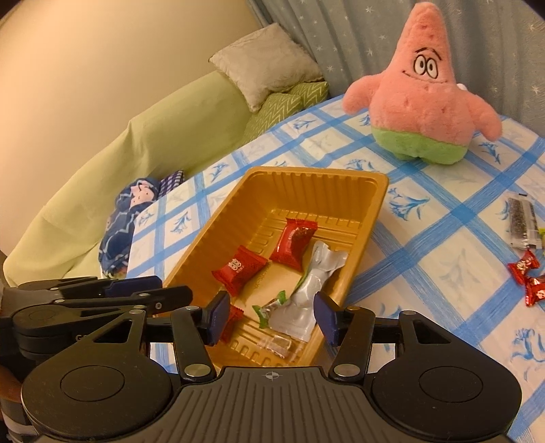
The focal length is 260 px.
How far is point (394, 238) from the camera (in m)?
0.282
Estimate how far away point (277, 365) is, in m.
0.244
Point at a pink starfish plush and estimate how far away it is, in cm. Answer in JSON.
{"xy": [421, 114], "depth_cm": 25.2}
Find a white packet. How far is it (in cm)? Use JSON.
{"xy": [292, 319], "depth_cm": 26.0}
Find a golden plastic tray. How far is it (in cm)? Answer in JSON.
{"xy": [343, 200], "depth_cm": 31.8}
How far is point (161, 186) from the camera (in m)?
1.235
